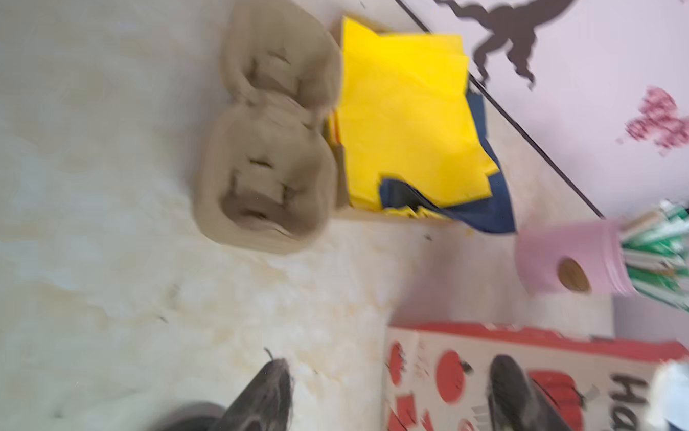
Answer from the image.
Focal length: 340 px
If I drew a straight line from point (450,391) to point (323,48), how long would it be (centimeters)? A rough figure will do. roughly 32 centimeters
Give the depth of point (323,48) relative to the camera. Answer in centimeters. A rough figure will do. roughly 34 centimeters
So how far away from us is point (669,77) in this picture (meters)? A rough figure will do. roughly 0.49 meters
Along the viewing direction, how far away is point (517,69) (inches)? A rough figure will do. roughly 22 inches
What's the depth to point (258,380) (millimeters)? roughly 88 millimeters
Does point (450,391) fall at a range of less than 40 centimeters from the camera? yes
